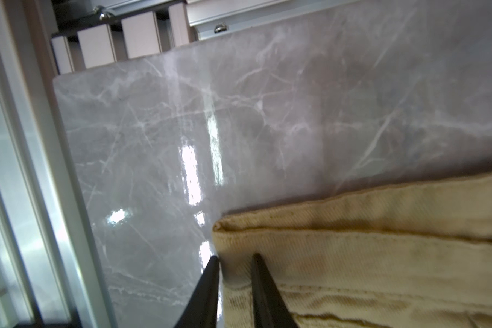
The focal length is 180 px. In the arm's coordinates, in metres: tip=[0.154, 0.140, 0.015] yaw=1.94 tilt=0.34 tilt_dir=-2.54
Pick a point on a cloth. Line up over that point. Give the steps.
Cloth: at (392, 255)
Going straight down, the gripper lands at: (237, 265)
Error right in the picture ~ 0.070 m
Error up in the picture ~ 0.012 m
Picture right, in the arm's axes = (cos(yaw), sin(yaw)) = (cos(1.94), sin(1.94)) = (-0.361, 0.933)
Picture up, in the arm's axes = (-sin(yaw), cos(yaw)) = (-0.933, -0.361)
Move = error right * picture right + error up * picture up = 0.070 * (-0.361, 0.933) + 0.012 * (-0.933, -0.361) = (-0.036, 0.061) m
Goal = tip + move = (0.154, 0.140) + (-0.036, 0.061) = (0.118, 0.201) m
Length of the move = sqrt((-0.036)**2 + 0.061**2) = 0.071 m
Lined up to begin with (within 0.02 m)? 0.071 >= 0.02, so no
